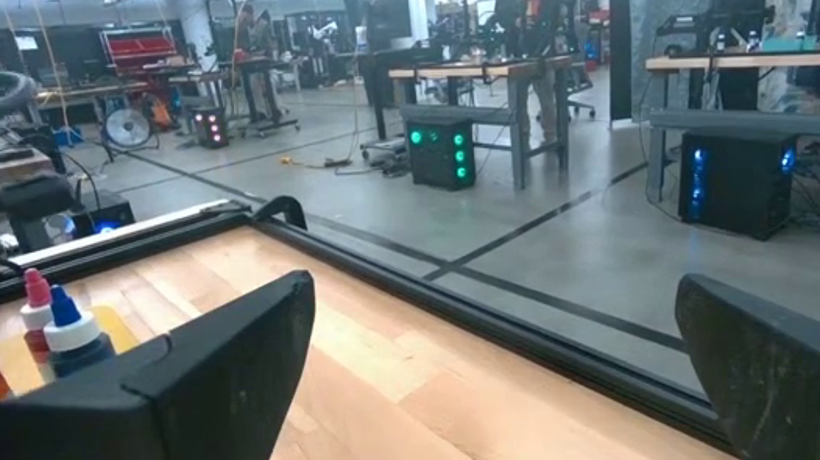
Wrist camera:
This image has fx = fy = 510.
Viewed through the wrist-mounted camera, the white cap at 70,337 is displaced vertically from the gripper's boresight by 5.0 inches down.
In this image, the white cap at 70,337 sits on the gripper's left.
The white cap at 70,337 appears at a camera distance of 12.6 inches.
